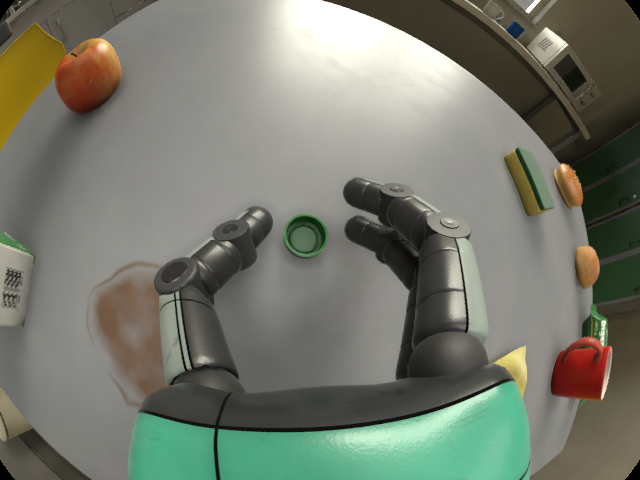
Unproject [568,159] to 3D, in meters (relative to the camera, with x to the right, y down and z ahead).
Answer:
(2.640, -0.855, 1.357)

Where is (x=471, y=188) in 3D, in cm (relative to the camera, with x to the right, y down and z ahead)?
(16.0, -5.5, 20.8)

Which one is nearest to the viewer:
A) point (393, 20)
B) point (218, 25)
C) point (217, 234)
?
point (217, 234)

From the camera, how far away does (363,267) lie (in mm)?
155

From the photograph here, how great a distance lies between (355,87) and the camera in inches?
8.15

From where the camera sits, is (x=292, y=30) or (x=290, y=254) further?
(x=292, y=30)

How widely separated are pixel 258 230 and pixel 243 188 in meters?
0.053

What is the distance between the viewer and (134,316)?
0.358ft

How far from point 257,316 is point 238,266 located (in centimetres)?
4.6

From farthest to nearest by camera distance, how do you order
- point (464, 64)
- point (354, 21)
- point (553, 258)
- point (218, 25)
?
point (464, 64) → point (354, 21) → point (553, 258) → point (218, 25)

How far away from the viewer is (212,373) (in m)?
0.048

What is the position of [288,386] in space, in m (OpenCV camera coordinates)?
(-0.019, 0.089, 0.122)

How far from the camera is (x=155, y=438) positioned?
0.022 m

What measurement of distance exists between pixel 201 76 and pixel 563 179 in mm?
638

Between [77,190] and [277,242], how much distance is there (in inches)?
7.08

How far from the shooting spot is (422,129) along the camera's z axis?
0.699 ft

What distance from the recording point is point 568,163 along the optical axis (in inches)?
54.82

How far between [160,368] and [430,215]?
166mm

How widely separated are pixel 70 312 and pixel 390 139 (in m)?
0.302

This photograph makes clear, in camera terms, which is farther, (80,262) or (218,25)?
(218,25)

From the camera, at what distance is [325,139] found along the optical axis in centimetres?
17.7

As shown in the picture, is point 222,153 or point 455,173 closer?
point 222,153

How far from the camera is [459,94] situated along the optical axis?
27.2cm
